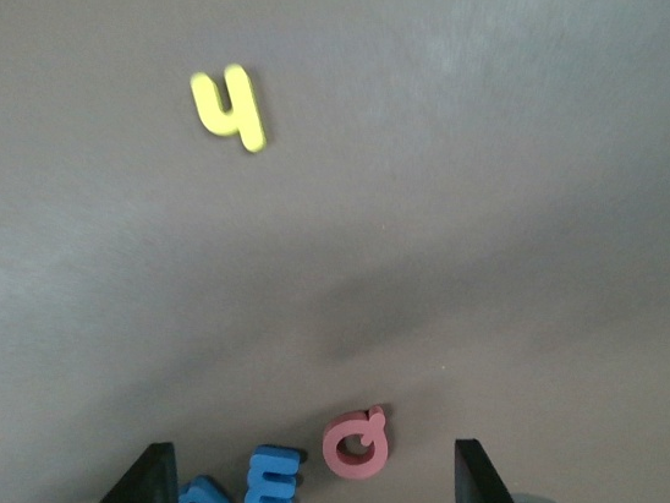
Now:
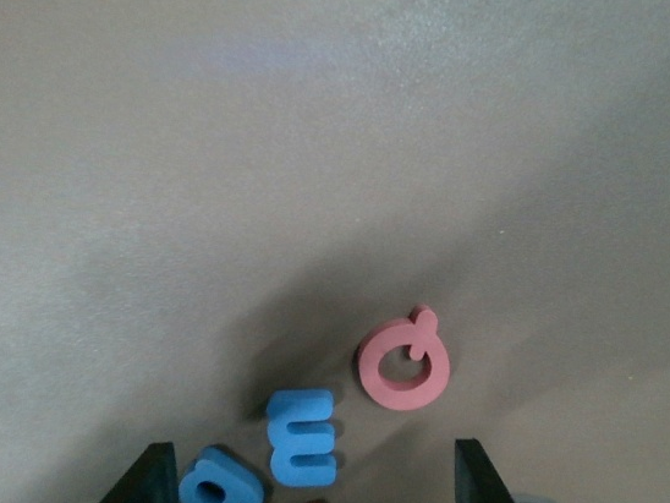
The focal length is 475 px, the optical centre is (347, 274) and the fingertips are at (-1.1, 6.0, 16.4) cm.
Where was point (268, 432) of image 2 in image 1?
[247, 475]
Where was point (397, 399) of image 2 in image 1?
[346, 470]
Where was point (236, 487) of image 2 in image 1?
out of view
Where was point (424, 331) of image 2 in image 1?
[374, 426]
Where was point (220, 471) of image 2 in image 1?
[205, 497]
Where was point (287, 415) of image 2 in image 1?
[264, 466]
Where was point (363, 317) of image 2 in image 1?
[333, 406]
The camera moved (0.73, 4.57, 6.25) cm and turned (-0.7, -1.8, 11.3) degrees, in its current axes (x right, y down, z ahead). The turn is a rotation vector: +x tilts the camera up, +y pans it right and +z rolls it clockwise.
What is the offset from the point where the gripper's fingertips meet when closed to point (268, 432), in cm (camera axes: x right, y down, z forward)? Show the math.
Same point in image 1: (247, 475)
Lens distortion: small
Corrected for the turn = (247, 475) rotated by (0.7, 1.8, -11.3) degrees = (303, 481)
Disparity in y = 481 - 432 = 49 px
Pixels from centre = 481 - 274 = 207 px
Depth = (focal length * move down - pixels from centre * move ahead) / disparity = (475 * 4.57 - 207 * 6.25) / 49 = (2170.75 - 1293.75) / 49 = 877 / 49 = 17.9 cm
Right of the camera = (x - centre x) * depth / focal length = (268 - 347) * 17.9 / 475 = -3.0 cm
Down from the camera = (y - centre y) * depth / focal length = (432 - 274) * 17.9 / 475 = 6.0 cm
From the fingertips = (right, down, depth) - fingertips = (-3.0, 6.0, 17.9) - (-1.1, 6.0, 16.4) = (-1.9, 0.0, 1.5) cm
Would the fingertips close on that exact spot? no
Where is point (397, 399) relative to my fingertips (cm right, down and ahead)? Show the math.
Same point in image 1: (346, 470)
Lens distortion: small
Corrected for the turn = (346, 470) rotated by (0.7, 1.8, -11.3) degrees = (399, 459)
Disparity in y = 459 - 399 = 60 px
Pixels from centre = 459 - 274 = 185 px
Depth = (focal length * move down - pixels from centre * move ahead) / disparity = (475 * 4.57 - 185 * 6.25) / 60 = (2170.75 - 1156.25) / 60 = 1014.5 / 60 = 16.9 cm
Right of the camera = (x - centre x) * depth / focal length = (397 - 347) * 16.9 / 475 = 1.8 cm
Down from the camera = (y - centre y) * depth / focal length = (399 - 274) * 16.9 / 475 = 4.4 cm
From the fingertips = (right, down, depth) - fingertips = (1.8, 4.4, 16.9) - (-1.1, 6.0, 16.4) = (2.9, -1.6, 0.5) cm
Would the fingertips close on that exact spot? maybe
